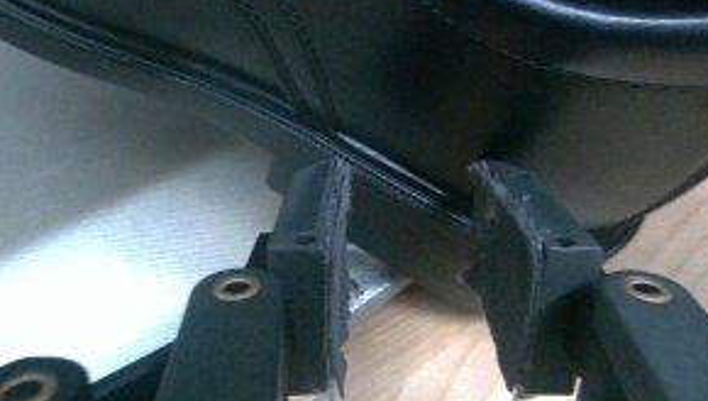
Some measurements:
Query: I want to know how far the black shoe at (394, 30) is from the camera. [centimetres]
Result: 10.8 centimetres or so.
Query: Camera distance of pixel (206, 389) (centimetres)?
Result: About 5.6 centimetres.
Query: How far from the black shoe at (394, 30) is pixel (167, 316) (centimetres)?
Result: About 10.5 centimetres.
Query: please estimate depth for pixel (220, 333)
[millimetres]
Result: Maybe 64 millimetres.
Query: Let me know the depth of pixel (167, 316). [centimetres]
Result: Pixel (167, 316) sits about 15.6 centimetres away.
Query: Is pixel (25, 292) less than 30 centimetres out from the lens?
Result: yes
